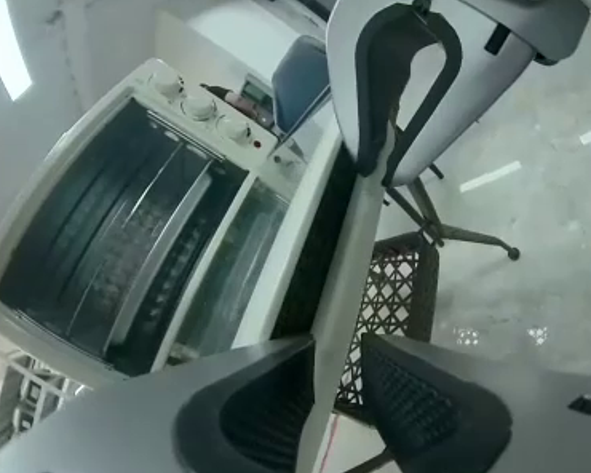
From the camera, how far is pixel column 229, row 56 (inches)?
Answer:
The camera is 101 inches from pixel column 229, row 56.
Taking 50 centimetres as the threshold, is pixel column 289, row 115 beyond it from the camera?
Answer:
Yep
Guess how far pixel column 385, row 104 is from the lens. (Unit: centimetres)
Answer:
About 11 centimetres from the camera.
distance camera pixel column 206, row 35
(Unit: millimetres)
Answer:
2407 millimetres or so.
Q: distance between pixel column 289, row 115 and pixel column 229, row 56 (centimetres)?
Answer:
approx 248 centimetres
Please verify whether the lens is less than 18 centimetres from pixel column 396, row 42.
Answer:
Yep
